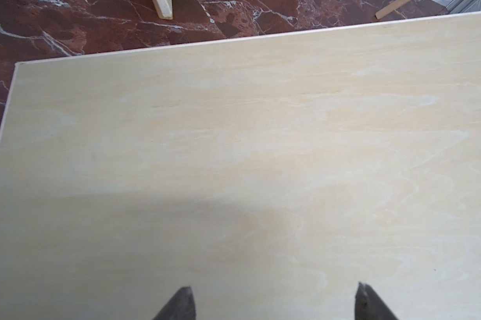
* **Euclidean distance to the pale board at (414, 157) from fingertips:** 14.3 cm.
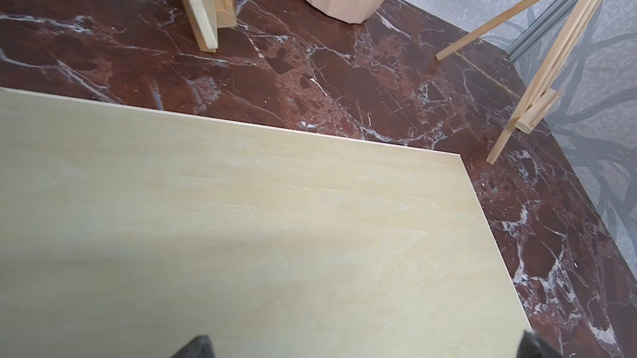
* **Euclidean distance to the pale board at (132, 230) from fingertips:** 18.0 cm.
